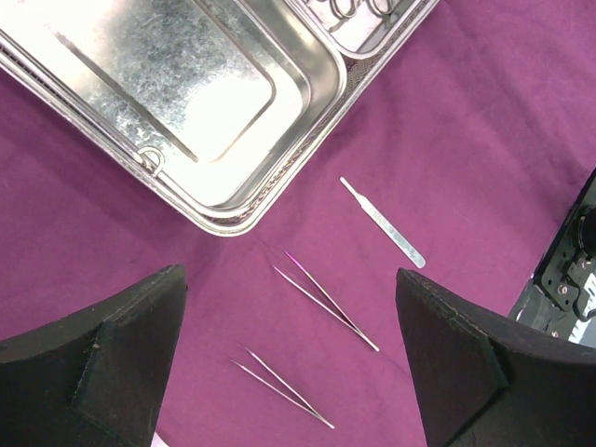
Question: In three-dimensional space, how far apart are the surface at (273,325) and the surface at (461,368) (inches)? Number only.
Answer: 10

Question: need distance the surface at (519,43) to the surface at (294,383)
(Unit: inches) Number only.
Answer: 17

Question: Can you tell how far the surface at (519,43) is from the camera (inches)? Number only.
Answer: 18

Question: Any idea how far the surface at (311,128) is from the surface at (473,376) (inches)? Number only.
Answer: 9

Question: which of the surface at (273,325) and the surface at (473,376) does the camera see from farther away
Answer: surface at (273,325)

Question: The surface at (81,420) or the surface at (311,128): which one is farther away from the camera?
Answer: surface at (311,128)

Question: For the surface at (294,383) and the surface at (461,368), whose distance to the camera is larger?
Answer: surface at (294,383)

